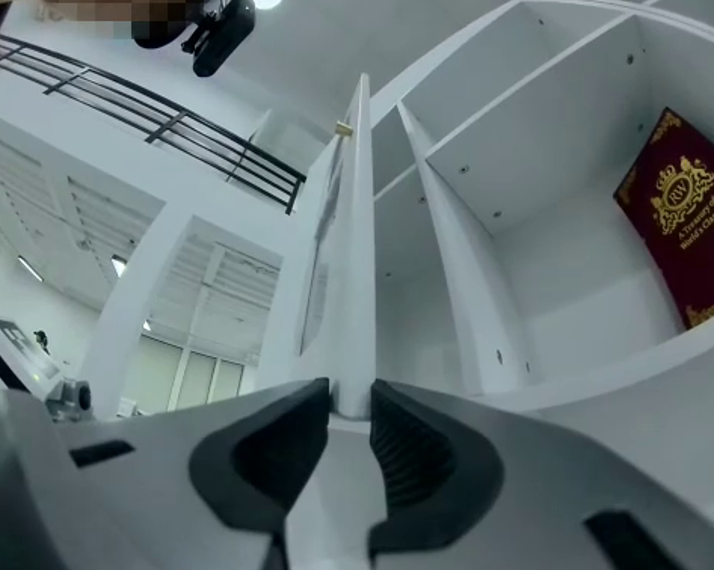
> Distance from camera to point column 510, row 235 minus distance to point column 453, row 204: what is it? A rough figure will do. Write numbers in words.
ten centimetres
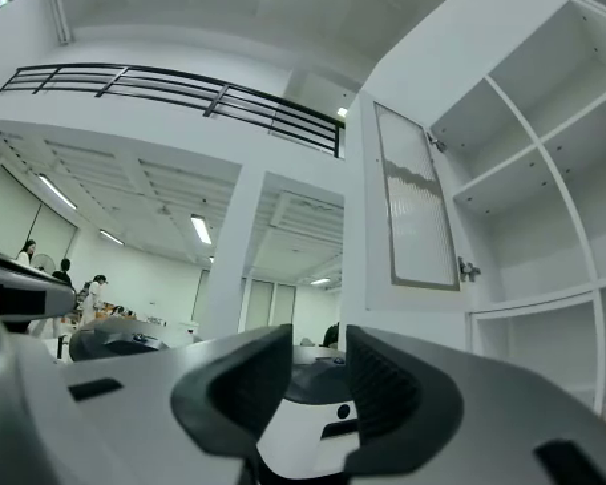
> Distance from camera to point column 299, row 261 minus distance to point column 331, row 218: what is it? A rough figure will do. Write numbers in words.
two hundred eight centimetres
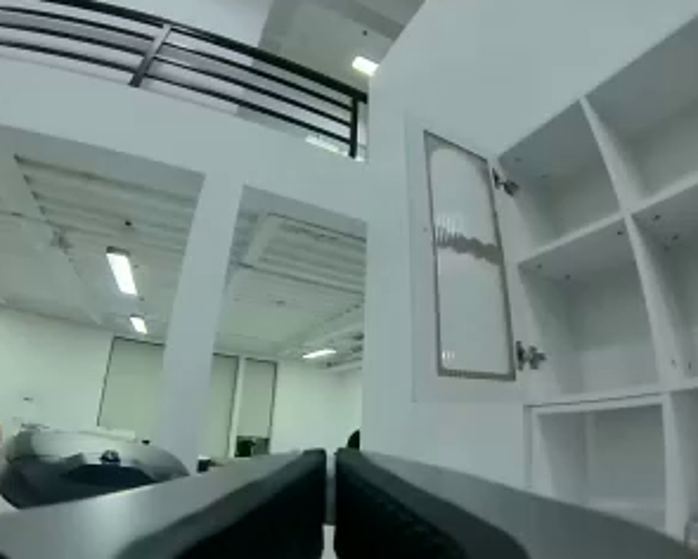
> Distance from camera to point column 128, row 121 minus distance to point column 34, row 489: what is it? A rough figure will do. Write numbers in words.
one hundred sixteen centimetres
